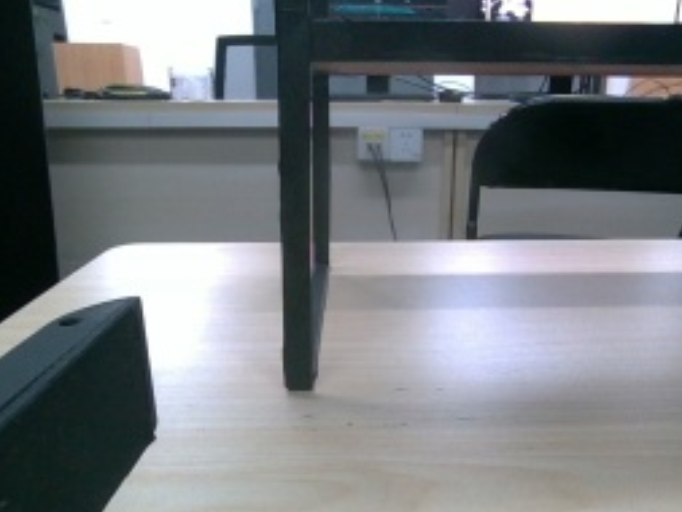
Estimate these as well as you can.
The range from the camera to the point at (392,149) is 1.461 m.
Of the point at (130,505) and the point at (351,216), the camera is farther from the point at (351,216).
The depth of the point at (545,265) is 0.452 m.
